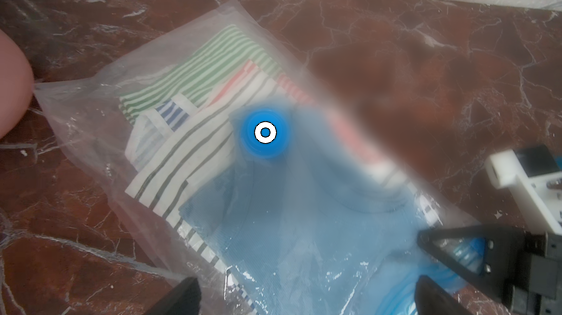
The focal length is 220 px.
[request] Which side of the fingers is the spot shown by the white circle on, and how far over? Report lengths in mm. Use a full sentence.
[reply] Seen from the wrist camera, the spot shown by the white circle is offset from the fingertips by 44 millimetres to the left.
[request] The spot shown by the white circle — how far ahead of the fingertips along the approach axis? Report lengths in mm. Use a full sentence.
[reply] Moving straight along its axis, the tool tip reaches the level of the spot shown by the white circle after 169 millimetres.
